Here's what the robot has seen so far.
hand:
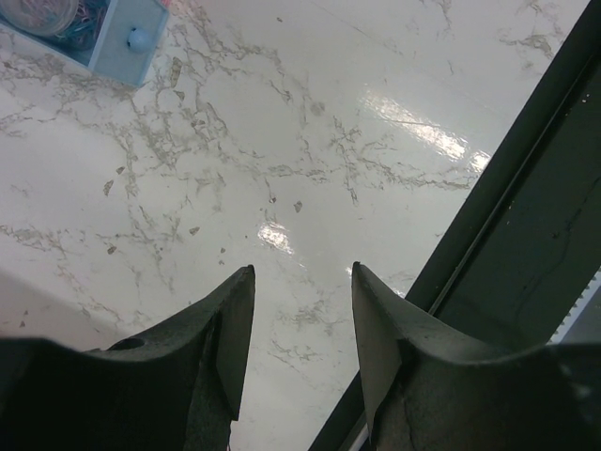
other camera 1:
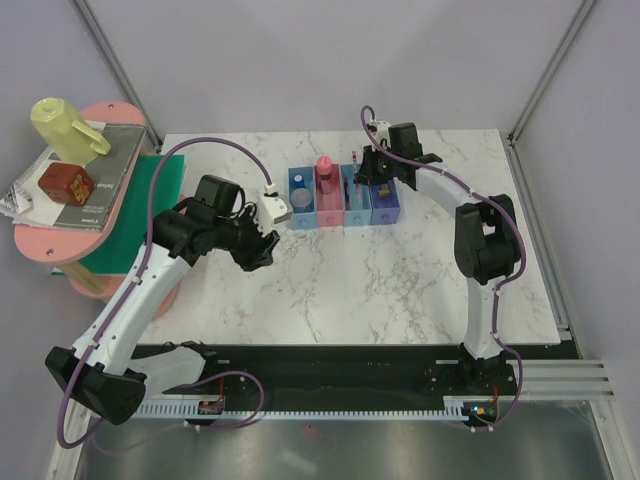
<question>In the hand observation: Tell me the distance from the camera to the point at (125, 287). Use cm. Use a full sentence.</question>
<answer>The distance between the camera and the point at (125, 287) comes out to 36.8 cm.</answer>
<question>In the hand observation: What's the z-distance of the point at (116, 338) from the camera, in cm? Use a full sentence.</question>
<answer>From where the picture was taken, the point at (116, 338) is about 37.7 cm away.</answer>
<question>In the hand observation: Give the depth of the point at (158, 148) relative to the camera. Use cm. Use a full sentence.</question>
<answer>The distance between the camera and the point at (158, 148) comes out to 34.7 cm.</answer>
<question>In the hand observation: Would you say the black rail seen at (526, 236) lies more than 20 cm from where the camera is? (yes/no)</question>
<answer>yes</answer>
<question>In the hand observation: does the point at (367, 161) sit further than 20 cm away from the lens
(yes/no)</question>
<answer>yes</answer>
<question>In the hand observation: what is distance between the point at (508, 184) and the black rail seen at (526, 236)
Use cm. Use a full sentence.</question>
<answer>The estimated distance from the black rail seen at (526, 236) to the point at (508, 184) is 5.4 cm.</answer>
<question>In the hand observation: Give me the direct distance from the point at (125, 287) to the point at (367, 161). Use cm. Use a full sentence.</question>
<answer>The distance of the point at (125, 287) from the point at (367, 161) is about 27.0 cm.</answer>
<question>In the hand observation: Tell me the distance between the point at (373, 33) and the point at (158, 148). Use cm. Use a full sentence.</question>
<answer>A string stretched from the point at (373, 33) to the point at (158, 148) would measure 22.6 cm.</answer>
